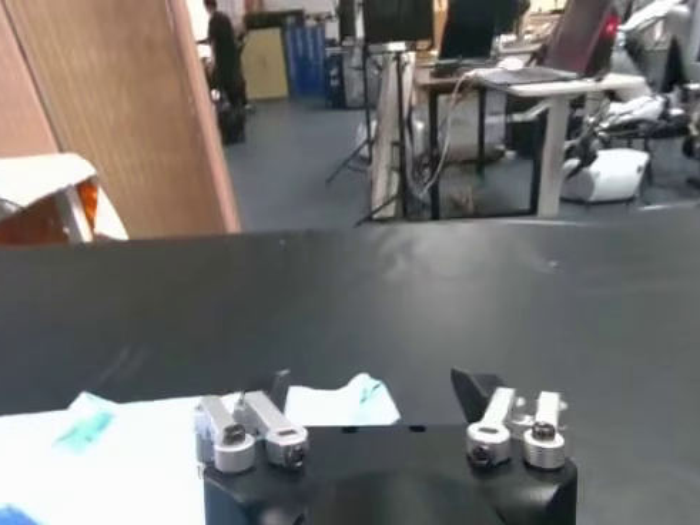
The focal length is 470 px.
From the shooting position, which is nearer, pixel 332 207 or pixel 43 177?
pixel 43 177

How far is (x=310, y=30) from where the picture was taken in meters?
6.016

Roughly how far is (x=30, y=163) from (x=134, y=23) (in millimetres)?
827

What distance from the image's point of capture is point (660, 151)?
10.225 ft

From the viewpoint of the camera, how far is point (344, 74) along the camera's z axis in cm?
584.7

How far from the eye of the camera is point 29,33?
1537mm

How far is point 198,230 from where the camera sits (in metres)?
2.025

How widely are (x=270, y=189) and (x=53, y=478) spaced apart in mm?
3351

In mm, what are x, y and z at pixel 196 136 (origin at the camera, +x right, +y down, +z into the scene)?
(-614, -503, 1877)

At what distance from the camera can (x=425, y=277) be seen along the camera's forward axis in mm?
435

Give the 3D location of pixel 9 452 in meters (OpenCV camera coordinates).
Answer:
(-0.209, 0.116, 0.283)

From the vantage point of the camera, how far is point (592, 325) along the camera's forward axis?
0.350 m

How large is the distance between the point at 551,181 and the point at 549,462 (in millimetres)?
1594

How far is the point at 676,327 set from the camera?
339mm

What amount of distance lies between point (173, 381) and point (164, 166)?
170.8 centimetres

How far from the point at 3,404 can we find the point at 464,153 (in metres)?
3.514

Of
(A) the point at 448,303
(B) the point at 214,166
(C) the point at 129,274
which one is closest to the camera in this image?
(A) the point at 448,303

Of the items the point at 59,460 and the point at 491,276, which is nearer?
the point at 59,460

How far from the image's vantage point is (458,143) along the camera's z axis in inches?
142.24

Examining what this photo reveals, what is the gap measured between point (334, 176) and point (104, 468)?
3.404 metres

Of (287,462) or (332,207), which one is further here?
(332,207)

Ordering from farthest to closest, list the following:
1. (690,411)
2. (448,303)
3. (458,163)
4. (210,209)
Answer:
(458,163), (210,209), (448,303), (690,411)

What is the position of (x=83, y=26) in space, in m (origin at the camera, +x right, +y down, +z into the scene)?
(-0.904, -0.799, 1.590)
